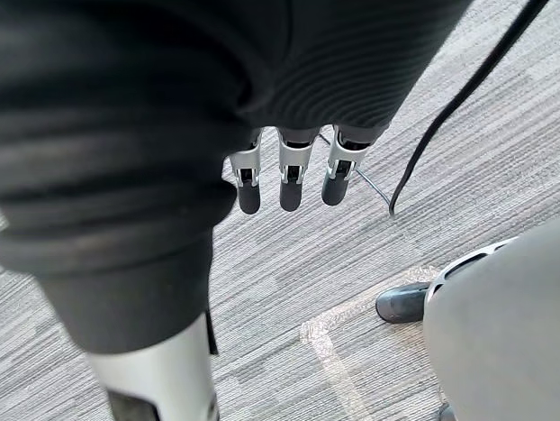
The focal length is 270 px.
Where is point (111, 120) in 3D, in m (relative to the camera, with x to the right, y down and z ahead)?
(-0.025, -0.014, 0.041)

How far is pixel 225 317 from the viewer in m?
0.61

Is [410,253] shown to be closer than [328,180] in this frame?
No

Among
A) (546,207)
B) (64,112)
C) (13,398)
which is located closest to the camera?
(64,112)

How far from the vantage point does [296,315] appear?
56.1 cm

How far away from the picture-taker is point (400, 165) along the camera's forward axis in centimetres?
56.3

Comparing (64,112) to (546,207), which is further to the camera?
(546,207)

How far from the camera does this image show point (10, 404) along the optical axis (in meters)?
0.77

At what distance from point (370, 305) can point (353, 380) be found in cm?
14.7

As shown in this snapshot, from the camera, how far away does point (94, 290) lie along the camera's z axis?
1.89 inches

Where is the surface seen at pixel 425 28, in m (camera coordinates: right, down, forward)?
(0.028, -0.035, 0.055)

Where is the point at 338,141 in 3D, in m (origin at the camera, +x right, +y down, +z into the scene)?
(0.027, -0.032, 0.128)

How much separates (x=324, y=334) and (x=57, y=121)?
1.892ft

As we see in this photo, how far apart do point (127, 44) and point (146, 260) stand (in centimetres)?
3.4

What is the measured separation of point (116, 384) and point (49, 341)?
101.9cm

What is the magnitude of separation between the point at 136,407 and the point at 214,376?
24.74 inches

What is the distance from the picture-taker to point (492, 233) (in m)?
0.49

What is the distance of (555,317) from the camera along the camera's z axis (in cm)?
13.8

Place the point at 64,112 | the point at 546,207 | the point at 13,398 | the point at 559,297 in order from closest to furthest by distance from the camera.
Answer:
the point at 64,112 < the point at 559,297 < the point at 546,207 < the point at 13,398

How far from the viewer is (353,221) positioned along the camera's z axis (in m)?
0.57

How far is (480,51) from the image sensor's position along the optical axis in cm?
56.3

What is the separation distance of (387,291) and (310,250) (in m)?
0.17

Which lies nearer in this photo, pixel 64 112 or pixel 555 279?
pixel 64 112
